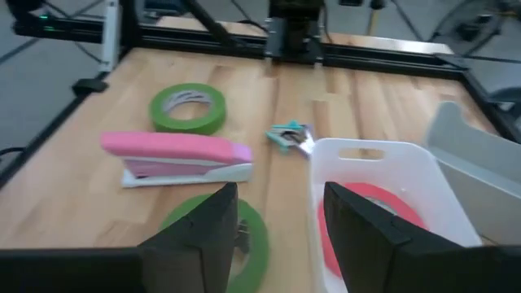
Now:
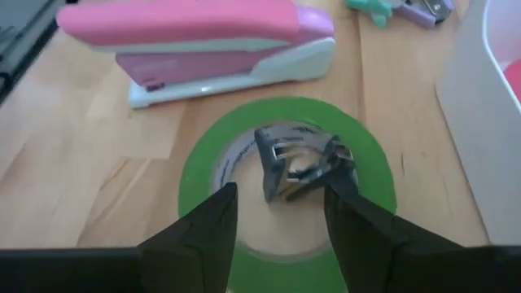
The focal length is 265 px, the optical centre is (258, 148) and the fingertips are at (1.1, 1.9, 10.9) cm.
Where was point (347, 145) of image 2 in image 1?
[247, 225]
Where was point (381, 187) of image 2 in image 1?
[261, 250]
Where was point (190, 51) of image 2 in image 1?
[170, 162]
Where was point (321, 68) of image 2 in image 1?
[244, 177]
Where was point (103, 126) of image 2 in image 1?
[100, 197]
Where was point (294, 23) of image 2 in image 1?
[230, 155]
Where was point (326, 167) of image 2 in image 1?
[237, 235]
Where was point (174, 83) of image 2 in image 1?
[155, 176]
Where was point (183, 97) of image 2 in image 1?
[160, 184]
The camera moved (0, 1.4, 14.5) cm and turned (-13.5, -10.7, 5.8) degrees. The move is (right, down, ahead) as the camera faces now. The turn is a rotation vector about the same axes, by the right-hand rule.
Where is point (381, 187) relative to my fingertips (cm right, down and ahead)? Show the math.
In image 1: (261, 250)
Lens distortion: small
Without the rotation = (261, 250) rotated by (13.5, 10.7, -5.8) degrees = (317, 181)
Disparity in x = 317 - 381 = -64 px
Pixels from centre = 317 - 258 = 59 px
Depth = (focal length · move right - pixels from centre · move ahead) / disparity = (265 · 0 - 59 · 14.5) / (-64) = (0 - 855.5) / (-64) = -855.5 / (-64) = 13.4 cm
Right of the camera = (x - centre x) · depth / focal length = (381 - 258) · 13.4 / 265 = 6.2 cm
Down from the camera = (y - centre y) · depth / focal length = (187 - 148) · 13.4 / 265 = 2.0 cm
From the fingertips = (right, down, depth) - fingertips = (6.2, 2.0, 13.4) - (1.1, 1.9, 10.9) = (5.1, 0.1, 2.5) cm
Between the fingers? no
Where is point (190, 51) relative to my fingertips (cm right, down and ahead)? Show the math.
In image 1: (170, 162)
Lens distortion: small
Without the rotation = (170, 162) rotated by (13.5, 10.7, -5.8) degrees = (220, 106)
Disparity in y = 106 - 51 = 55 px
Pixels from centre = 106 - 148 = -42 px
Depth = (focal length · move down - pixels from centre · move ahead) / disparity = (265 · 1.4 - (-42) · 14.5) / 55 = (371 - (-609)) / 55 = 980 / 55 = 17.8 cm
Right of the camera = (x - centre x) · depth / focal length = (190 - 258) · 17.8 / 265 = -4.6 cm
Down from the camera = (y - centre y) · depth / focal length = (51 - 148) · 17.8 / 265 = -6.5 cm
From the fingertips = (right, down, depth) - fingertips = (-4.6, -6.5, 17.8) - (1.1, 1.9, 10.9) = (-5.7, -8.4, 6.9) cm
Between the fingers? no
